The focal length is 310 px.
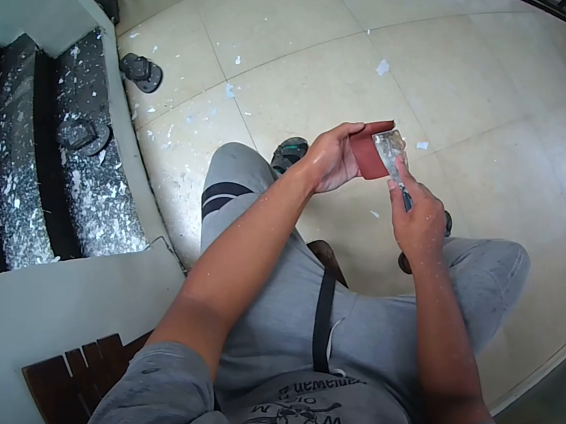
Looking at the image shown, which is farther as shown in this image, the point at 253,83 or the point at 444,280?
the point at 253,83

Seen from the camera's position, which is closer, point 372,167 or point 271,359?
point 271,359

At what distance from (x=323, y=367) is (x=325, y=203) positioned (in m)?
0.71

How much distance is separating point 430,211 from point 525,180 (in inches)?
40.78

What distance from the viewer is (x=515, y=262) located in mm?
424

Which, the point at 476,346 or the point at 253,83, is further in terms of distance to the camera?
the point at 253,83

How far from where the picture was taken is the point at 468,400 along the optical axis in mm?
307

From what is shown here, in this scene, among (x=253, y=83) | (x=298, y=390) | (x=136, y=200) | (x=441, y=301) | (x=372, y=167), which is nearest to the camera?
(x=298, y=390)

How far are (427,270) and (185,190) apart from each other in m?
0.92

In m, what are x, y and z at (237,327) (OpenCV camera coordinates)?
(-0.076, 0.179, 0.456)

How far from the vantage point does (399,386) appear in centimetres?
41.8

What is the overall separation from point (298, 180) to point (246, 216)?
0.09 metres

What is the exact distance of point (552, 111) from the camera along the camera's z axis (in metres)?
1.04

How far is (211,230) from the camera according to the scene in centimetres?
50.8

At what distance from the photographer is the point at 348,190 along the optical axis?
42.56 inches

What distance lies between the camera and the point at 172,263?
40.93 inches

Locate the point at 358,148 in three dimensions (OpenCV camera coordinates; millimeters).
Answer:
(123, -107, 493)

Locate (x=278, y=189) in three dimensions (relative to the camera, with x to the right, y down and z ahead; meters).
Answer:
(-0.007, -0.033, 0.455)

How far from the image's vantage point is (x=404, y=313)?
0.46 metres

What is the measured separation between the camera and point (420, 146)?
1044 mm

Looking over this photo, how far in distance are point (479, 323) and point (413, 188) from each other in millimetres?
262

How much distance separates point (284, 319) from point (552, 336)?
4.477ft

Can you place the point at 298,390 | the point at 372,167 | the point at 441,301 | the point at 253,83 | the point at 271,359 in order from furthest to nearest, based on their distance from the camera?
1. the point at 253,83
2. the point at 372,167
3. the point at 271,359
4. the point at 441,301
5. the point at 298,390
